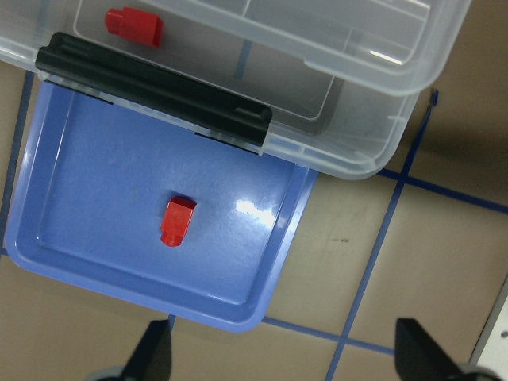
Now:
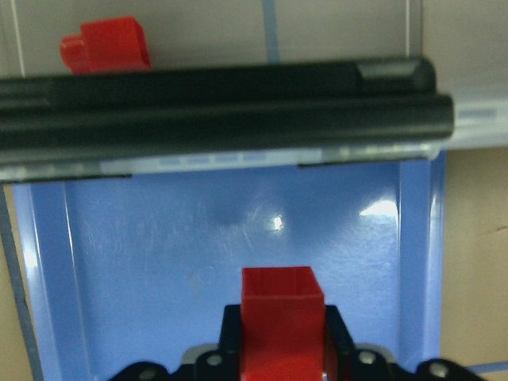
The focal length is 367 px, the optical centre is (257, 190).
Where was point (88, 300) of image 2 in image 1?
[58, 178]
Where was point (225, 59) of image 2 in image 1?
[207, 61]
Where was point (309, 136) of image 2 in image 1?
[200, 119]
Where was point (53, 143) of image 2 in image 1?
[82, 74]
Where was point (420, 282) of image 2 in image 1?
[275, 251]
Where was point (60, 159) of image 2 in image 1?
[82, 83]
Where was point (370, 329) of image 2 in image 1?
[235, 272]
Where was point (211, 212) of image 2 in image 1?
[161, 154]
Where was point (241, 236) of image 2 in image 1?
[175, 177]
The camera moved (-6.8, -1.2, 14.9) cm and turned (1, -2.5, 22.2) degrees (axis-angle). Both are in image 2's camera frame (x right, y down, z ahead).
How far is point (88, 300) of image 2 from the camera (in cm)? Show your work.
Match in image 1: (58, 178)
Lens distortion: small
With the camera's turn undone = (58, 178) rotated by (-1, 2.5, -22.2) degrees = (89, 256)
Shift in y = 256 - 300 = -44 px
Pixels from centre = 256 - 190 = 66 px
Depth = (focal length · move down - pixels from centre · move ahead) / shift = (367 · (-1.2) - 66 · 14.9) / (-44) = (-440.4 - 983.4) / (-44) = -1423.8 / (-44) = 32.4 cm
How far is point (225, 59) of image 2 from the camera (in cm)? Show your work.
Match in image 1: (207, 61)
Lens distortion: small
With the camera's turn undone = (207, 61) rotated by (-1, 2.5, -22.2) degrees = (180, 94)
Shift in x = 180 - 225 = -45 px
Pixels from centre = 180 - 257 = -77 px
Depth = (focal length · move right - pixels from centre · move ahead) / shift = (367 · (-6.8) - (-77) · 14.9) / (-45) = (-2495.6 - (-1147.3)) / (-45) = -1348.3 / (-45) = 30.0 cm
